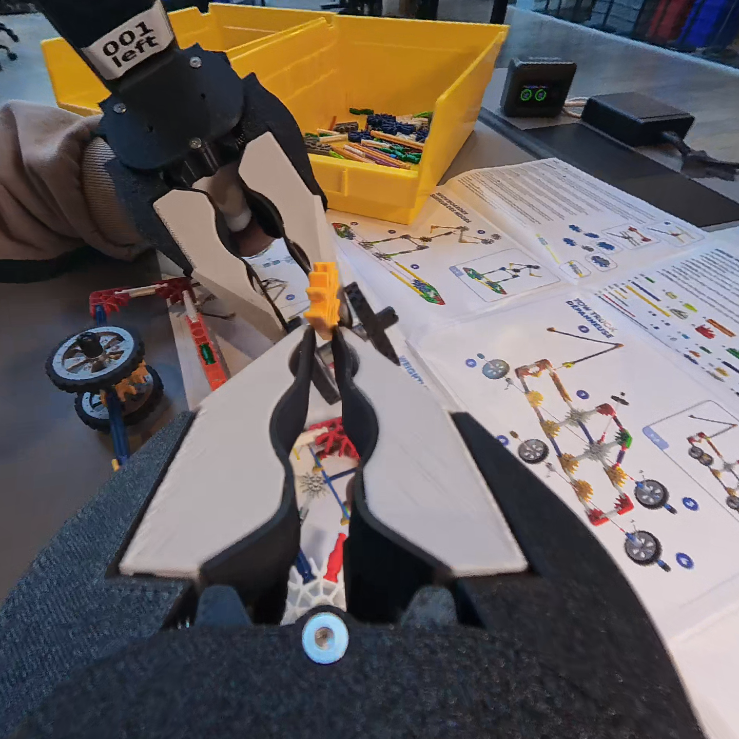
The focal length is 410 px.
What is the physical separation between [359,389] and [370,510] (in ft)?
0.119

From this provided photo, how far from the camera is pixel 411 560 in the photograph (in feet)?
0.221

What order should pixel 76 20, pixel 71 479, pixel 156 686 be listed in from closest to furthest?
1. pixel 156 686
2. pixel 76 20
3. pixel 71 479

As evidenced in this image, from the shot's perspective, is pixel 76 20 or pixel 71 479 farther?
pixel 71 479

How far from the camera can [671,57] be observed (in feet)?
12.247

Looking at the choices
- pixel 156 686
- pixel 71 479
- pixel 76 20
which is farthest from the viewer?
pixel 71 479

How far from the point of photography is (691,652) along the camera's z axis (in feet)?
0.563

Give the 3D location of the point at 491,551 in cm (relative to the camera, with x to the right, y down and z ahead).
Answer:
(1.9, 2.9, 6.8)

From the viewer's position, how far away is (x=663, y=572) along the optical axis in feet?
0.627

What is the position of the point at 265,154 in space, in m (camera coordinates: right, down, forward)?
(-0.052, -0.104, 0.196)

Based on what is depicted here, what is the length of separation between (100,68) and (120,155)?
0.118ft

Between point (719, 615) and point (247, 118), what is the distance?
0.983ft

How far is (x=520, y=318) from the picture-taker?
0.298 metres

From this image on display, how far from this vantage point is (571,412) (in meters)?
0.246

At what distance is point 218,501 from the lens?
7.1 cm

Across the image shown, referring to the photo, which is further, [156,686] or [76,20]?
[76,20]

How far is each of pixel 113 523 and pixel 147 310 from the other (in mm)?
262

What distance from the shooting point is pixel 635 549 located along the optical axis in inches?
7.75

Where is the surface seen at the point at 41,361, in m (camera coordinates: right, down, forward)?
(-0.216, -0.005, 0.250)

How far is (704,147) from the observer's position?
92.41 inches

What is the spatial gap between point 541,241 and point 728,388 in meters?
0.170

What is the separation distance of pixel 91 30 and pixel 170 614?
0.214m
